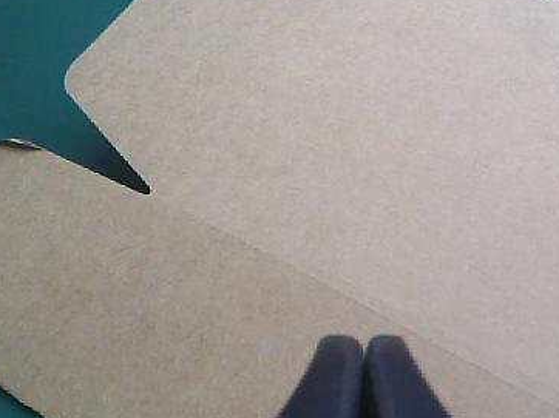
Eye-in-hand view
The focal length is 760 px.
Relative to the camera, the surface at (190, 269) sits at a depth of 33.0 cm.
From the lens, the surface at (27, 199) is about 36.9 cm away.
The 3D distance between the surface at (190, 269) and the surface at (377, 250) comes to 8.0 cm.
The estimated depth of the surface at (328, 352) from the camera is 11.1 cm.
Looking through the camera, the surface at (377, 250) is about 31.1 cm away.
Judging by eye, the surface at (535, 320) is 27.9 cm from the camera.
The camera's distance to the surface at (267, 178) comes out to 34.3 cm.
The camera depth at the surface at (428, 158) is 32.6 cm.
